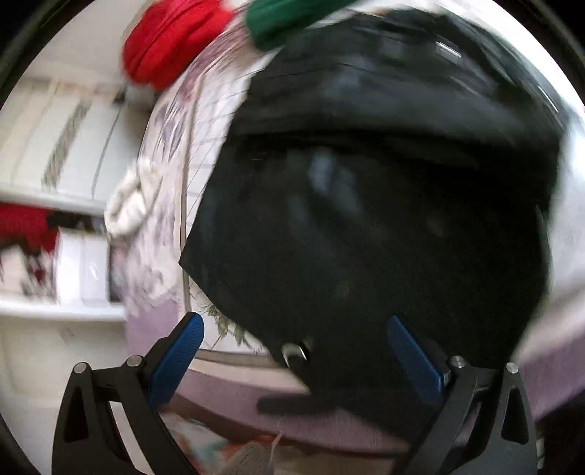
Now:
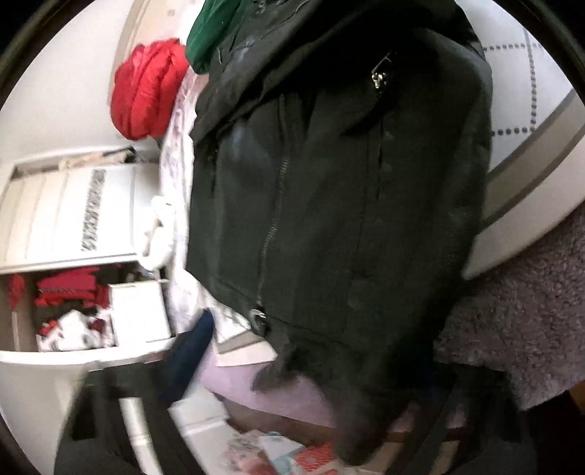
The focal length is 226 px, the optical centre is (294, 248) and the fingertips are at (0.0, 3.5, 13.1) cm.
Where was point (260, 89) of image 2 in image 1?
[378, 140]
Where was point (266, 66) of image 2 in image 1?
[404, 131]
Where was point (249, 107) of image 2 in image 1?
[348, 143]
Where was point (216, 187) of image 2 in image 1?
[253, 192]
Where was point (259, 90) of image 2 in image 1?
[372, 138]
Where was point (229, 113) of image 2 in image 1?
[313, 131]
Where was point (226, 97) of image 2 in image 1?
[326, 117]
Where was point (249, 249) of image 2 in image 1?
[305, 290]
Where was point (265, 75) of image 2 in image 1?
[395, 136]
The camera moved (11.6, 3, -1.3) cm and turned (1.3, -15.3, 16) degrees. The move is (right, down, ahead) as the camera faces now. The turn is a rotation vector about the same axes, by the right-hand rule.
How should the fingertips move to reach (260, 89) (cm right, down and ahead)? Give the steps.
Same point in image 1: (378, 140)
Lens distortion: too large to triangulate
Depth ≈ 16.6 cm
Right of the camera ≈ -3.1 cm
Down from the camera ≈ -14.4 cm
From the fingertips = (right, down, depth) - fingertips = (-3.1, -14.4, 16.6) - (0.0, 3.5, 13.1) = (-3.1, -17.9, 3.5) cm
Between the fingers? no
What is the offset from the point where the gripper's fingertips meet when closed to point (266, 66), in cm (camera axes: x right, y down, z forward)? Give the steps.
Same point in image 1: (404, 131)
Lens distortion: too large to triangulate
Depth ≈ 13.6 cm
Right of the camera ≈ -2.2 cm
Down from the camera ≈ -14.6 cm
From the fingertips = (right, down, depth) - fingertips = (-2.2, -14.6, 13.6) - (0.0, 3.5, 13.1) = (-2.2, -18.1, 0.5) cm
Between the fingers? no
